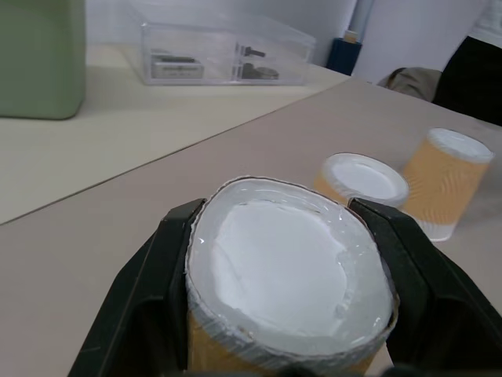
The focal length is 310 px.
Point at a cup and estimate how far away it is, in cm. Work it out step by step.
Position in the image: (445, 172)
Edges: (408, 164), (470, 199)
Span in pixels = sqrt((470 - 408)^2 + (199 - 164)^2) = 71 px
Physical span: about 5.6 cm
Distance from the camera = focal length * physical span / span in pixels = 310 * 5.6 / 71 = 24.5 cm
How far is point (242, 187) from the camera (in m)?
0.085
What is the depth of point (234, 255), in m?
0.069
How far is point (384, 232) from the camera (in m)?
0.074
